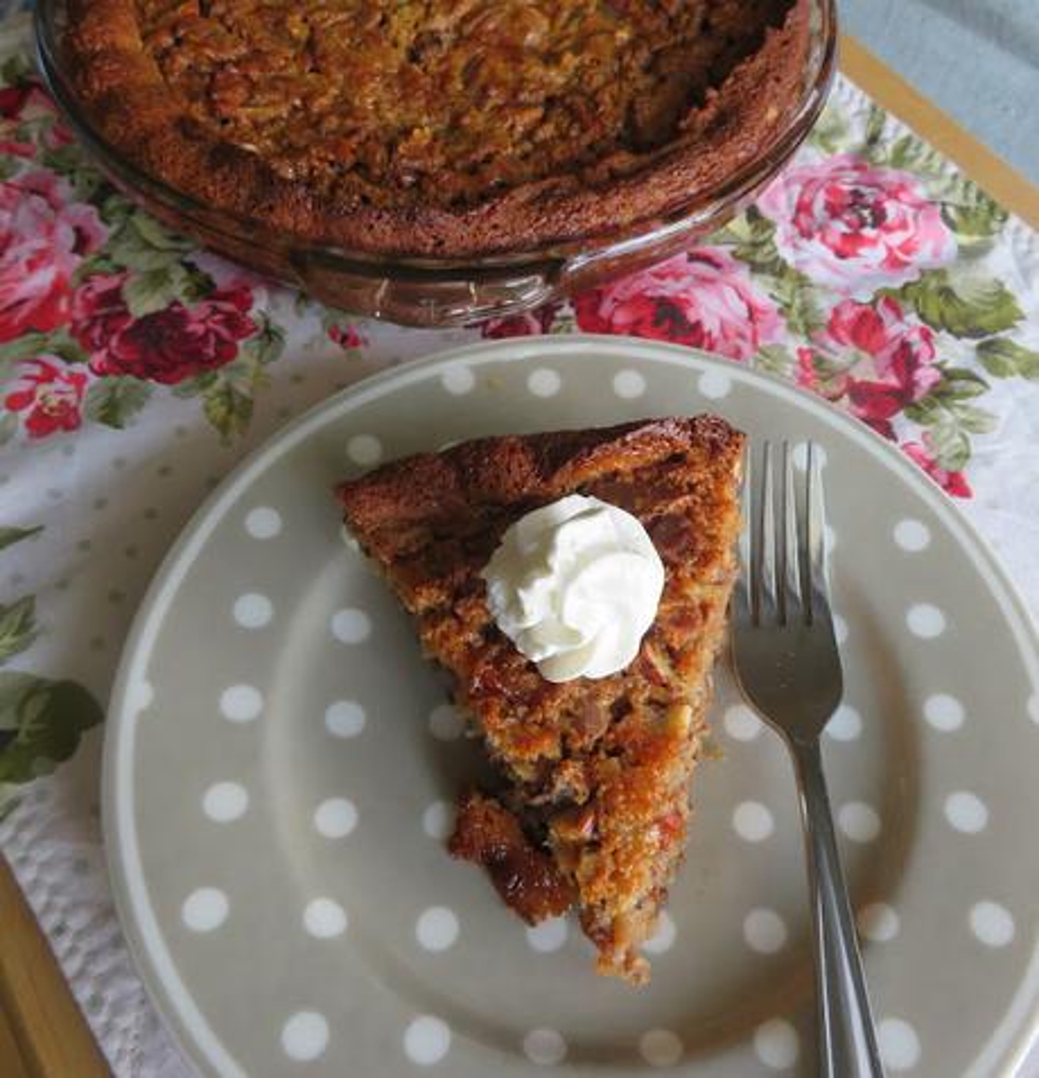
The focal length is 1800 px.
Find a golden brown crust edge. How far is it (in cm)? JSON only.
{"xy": [522, 466], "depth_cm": 35.9}
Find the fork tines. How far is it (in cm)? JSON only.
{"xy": [782, 539], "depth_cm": 37.0}
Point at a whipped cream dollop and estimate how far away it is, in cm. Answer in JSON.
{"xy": [574, 588], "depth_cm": 32.8}
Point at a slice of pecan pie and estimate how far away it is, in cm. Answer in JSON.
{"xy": [574, 728], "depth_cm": 33.9}
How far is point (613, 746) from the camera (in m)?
0.34
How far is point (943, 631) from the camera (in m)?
0.36
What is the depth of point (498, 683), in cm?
34.3
